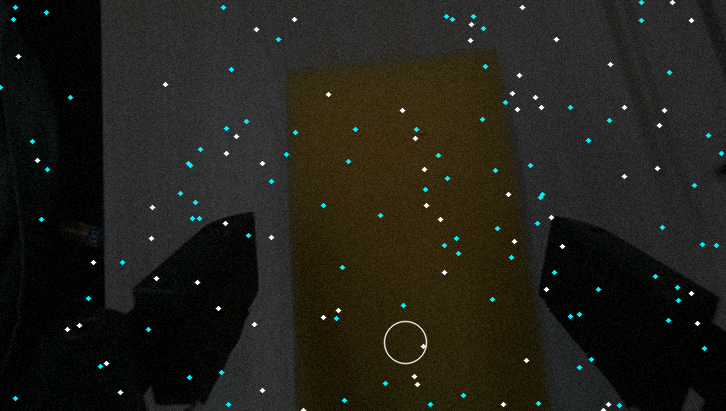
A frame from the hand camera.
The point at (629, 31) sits 0.15 meters from the camera.
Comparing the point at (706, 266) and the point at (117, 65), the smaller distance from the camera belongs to the point at (706, 266).
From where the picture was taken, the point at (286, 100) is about 0.16 meters away.
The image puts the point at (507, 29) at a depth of 0.15 meters.
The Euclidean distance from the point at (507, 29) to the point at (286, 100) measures 0.10 meters.
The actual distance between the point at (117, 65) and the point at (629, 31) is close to 0.22 meters.
